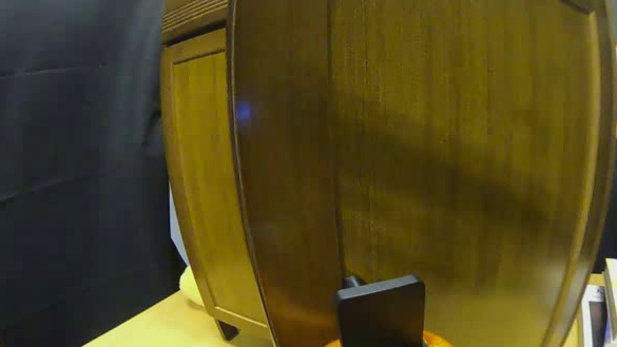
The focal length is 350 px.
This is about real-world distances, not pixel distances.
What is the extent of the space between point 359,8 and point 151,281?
130.8 centimetres

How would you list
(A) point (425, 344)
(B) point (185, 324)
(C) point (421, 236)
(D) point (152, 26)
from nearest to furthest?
(A) point (425, 344)
(C) point (421, 236)
(B) point (185, 324)
(D) point (152, 26)

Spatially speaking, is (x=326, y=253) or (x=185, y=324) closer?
(x=326, y=253)

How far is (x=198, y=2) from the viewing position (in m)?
0.40

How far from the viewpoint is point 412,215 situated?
16.2 cm

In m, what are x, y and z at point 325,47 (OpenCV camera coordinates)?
(0.005, -0.061, 0.136)

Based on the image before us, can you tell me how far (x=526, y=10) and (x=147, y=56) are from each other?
1172 mm

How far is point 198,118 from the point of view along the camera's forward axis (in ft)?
1.44

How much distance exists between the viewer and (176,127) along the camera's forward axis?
46.9cm

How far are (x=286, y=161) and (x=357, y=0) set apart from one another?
8.8 centimetres

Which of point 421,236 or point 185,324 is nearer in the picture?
point 421,236

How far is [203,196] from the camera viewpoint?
0.47m

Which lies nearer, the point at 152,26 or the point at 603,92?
the point at 603,92

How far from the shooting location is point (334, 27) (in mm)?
135

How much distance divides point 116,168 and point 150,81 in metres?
0.34

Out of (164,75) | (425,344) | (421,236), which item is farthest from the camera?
(164,75)

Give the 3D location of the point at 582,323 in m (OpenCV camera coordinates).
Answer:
(0.511, 0.331, 0.428)

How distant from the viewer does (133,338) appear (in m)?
0.59

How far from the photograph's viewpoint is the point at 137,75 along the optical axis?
1.02 m

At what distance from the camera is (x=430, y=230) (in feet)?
0.55

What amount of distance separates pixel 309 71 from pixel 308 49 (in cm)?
1.1

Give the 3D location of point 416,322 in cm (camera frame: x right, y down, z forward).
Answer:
(3.8, 6.3, 11.0)

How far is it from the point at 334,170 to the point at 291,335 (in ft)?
0.31
